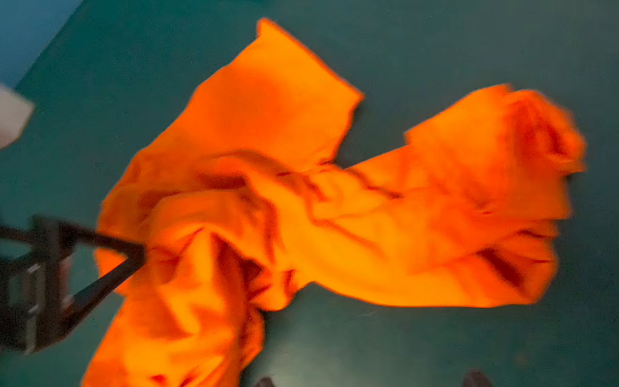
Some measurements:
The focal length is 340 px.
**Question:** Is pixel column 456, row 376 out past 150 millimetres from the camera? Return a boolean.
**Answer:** true

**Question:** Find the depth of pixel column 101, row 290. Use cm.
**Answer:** 23.2 centimetres

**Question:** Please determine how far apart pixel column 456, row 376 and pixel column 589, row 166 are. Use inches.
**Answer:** 7.1 inches

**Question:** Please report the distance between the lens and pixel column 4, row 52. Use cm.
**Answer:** 52.4 centimetres

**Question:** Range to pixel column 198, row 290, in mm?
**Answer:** 254 millimetres

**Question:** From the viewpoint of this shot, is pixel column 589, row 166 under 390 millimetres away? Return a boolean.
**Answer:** true

